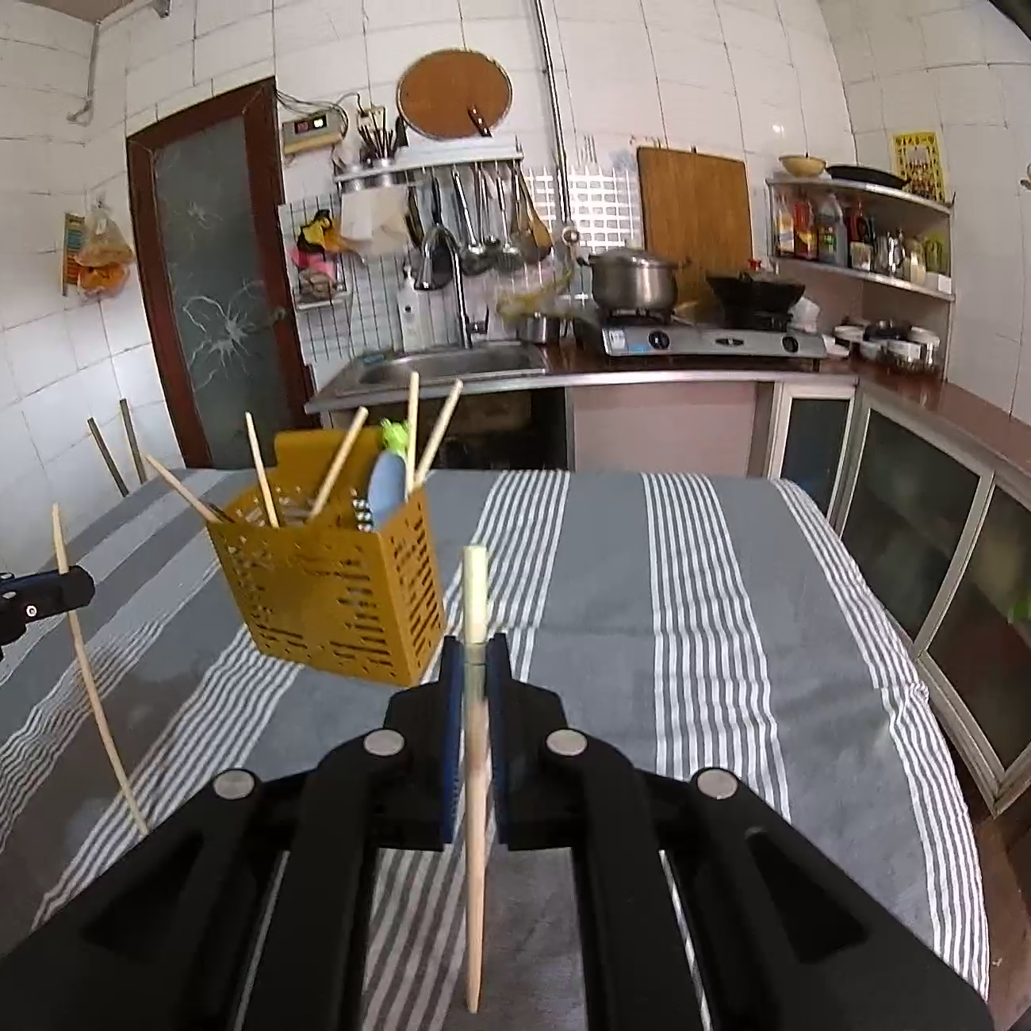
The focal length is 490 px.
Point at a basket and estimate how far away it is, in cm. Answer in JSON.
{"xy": [331, 595], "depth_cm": 31.2}
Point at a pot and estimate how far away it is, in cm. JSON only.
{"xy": [630, 281], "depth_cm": 111.9}
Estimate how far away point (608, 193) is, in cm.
130.8
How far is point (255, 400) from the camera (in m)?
1.680
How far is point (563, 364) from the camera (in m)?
1.145
